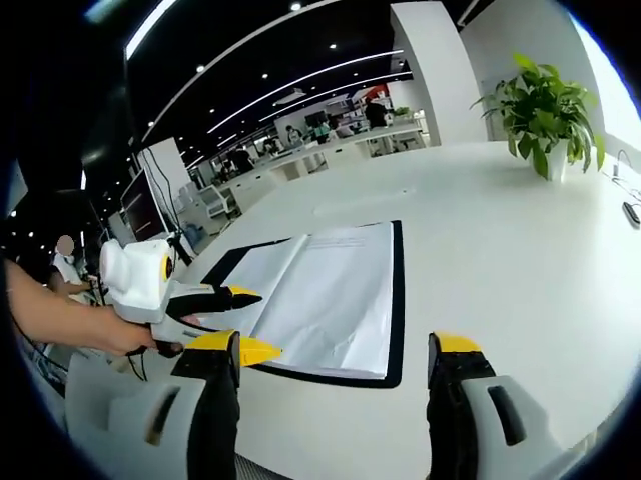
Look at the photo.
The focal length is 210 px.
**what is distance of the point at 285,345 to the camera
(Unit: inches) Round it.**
9 inches

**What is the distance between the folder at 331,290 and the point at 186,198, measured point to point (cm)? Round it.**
393 centimetres

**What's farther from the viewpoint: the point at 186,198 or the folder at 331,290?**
The point at 186,198

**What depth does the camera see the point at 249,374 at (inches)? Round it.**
8 inches

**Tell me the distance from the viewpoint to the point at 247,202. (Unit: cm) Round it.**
281 centimetres

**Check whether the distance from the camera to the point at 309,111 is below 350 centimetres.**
No

